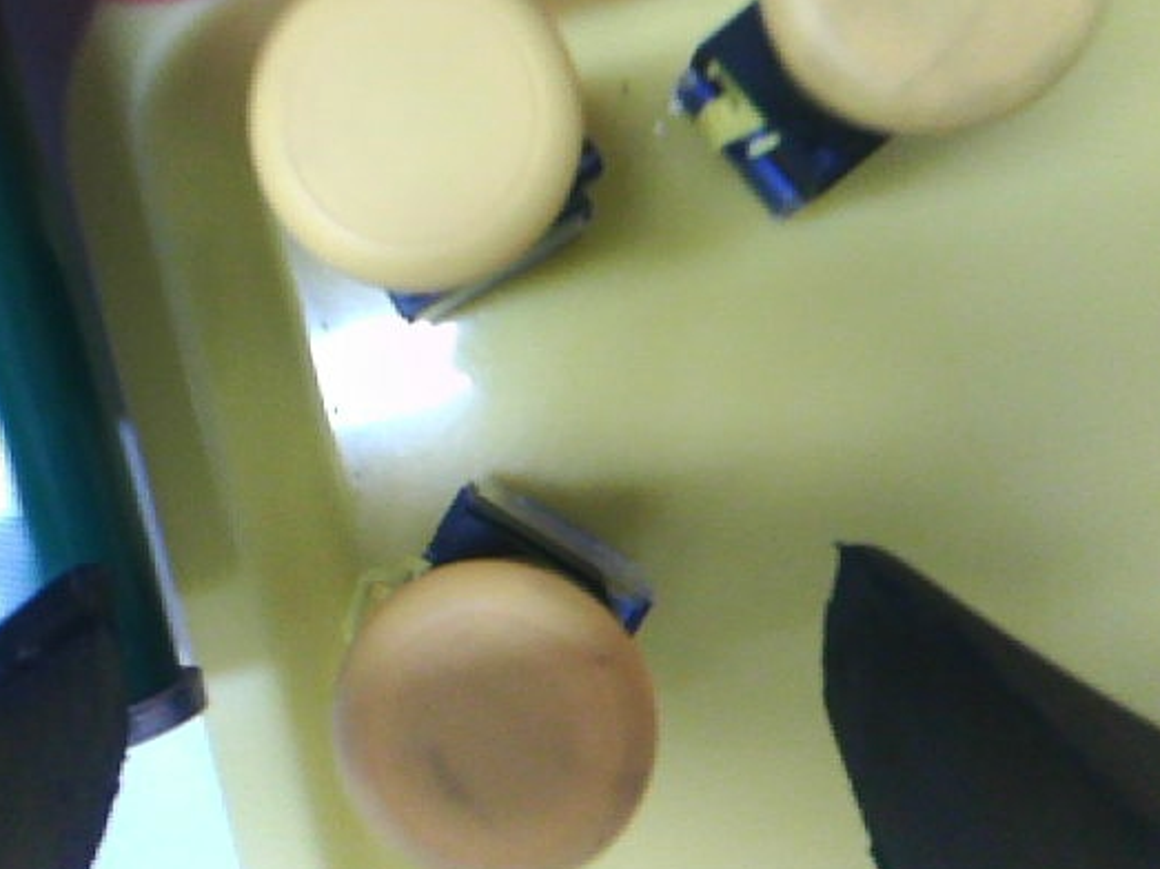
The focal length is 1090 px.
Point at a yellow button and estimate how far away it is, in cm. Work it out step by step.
Position in the image: (413, 107)
Opposite edges: (249, 119), (580, 119)
Size in pixels = 580 - 249 = 331 px
Real size ≈ 3.9 cm
Depth = focal length * real size / size in pixels = 1090 * 3.9 / 331 = 12.8 cm
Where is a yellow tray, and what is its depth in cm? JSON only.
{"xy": [930, 369], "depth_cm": 19.7}
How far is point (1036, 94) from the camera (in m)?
0.125
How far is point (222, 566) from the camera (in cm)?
17.7
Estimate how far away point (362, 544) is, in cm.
20.4
